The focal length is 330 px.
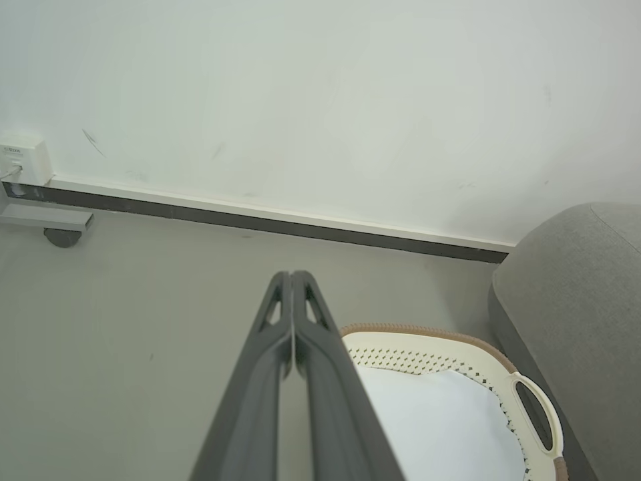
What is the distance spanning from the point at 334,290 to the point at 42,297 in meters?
0.58

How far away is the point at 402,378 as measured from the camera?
0.54m

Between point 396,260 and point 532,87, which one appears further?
point 396,260

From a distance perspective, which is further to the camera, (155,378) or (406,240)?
(406,240)

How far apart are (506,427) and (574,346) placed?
0.16 m

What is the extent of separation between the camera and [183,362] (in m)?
0.52

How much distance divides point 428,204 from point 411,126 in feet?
0.69

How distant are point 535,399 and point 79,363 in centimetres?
67.9

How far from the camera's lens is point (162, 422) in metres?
0.44

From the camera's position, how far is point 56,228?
0.59 metres

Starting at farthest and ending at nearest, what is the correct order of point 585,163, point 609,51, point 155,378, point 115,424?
point 585,163
point 609,51
point 155,378
point 115,424

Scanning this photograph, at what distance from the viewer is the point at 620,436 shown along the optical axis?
1.397 ft

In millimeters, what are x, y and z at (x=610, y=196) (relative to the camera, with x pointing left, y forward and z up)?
(-701, 840, 106)

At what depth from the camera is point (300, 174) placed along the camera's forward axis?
0.75 m

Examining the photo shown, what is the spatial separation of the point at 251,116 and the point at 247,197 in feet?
0.63

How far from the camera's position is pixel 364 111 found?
676mm

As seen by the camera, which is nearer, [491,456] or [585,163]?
[491,456]

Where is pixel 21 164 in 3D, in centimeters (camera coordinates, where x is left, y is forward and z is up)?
(62.9, 61.1, 16.3)

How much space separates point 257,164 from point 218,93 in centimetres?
16.5

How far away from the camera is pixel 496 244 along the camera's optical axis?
3.061 feet

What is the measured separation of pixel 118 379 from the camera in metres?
0.47

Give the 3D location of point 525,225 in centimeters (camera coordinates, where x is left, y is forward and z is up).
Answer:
(-53.4, 90.4, 3.9)

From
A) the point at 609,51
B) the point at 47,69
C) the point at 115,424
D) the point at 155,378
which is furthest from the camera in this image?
the point at 609,51
